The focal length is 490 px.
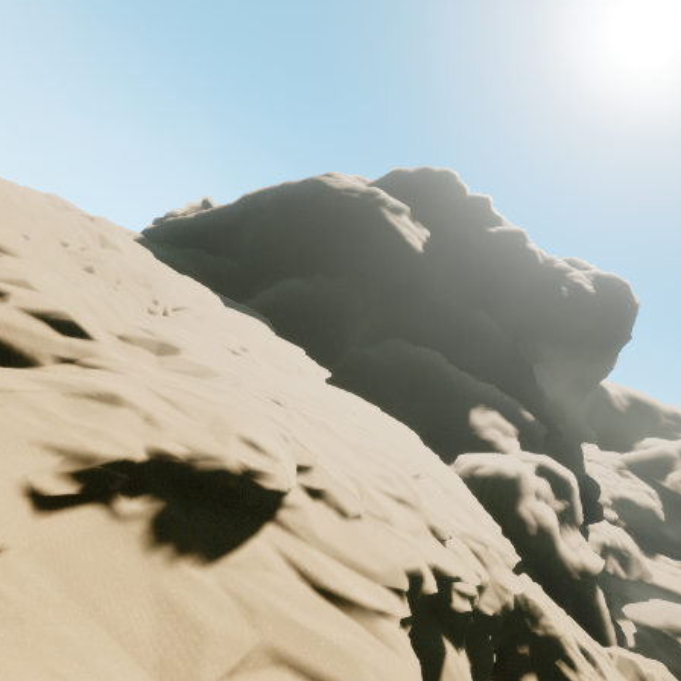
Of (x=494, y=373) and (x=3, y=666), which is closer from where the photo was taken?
(x=3, y=666)

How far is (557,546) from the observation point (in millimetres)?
22144

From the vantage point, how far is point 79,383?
846cm

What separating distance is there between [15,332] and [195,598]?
5.88 meters

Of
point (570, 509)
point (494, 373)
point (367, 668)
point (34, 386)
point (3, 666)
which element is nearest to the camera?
point (3, 666)

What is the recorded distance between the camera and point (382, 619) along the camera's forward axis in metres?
7.53

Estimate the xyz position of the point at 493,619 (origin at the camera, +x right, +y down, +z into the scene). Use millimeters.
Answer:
(4237, 7729, 12710)

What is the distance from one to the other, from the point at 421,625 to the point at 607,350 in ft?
157

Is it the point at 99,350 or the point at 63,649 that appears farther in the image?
the point at 99,350

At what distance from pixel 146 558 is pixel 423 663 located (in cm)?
611

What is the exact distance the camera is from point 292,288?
37.4 metres

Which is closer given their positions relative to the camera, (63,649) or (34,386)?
(63,649)

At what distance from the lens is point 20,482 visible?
241 inches

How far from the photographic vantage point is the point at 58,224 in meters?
17.3

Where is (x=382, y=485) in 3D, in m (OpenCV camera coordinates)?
(0.98, 3.36, 10.90)

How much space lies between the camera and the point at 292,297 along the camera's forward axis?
36.9 m

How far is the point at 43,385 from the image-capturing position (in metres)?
8.13

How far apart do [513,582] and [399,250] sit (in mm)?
33239

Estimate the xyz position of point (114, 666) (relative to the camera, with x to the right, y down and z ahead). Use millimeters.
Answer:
(-2415, 3509, 5049)

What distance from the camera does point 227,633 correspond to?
5.94 meters

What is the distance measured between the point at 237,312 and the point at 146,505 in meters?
19.5

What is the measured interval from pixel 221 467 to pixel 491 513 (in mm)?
18320

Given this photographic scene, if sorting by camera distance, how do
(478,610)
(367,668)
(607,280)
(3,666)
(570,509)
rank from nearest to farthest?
(3,666), (367,668), (478,610), (570,509), (607,280)
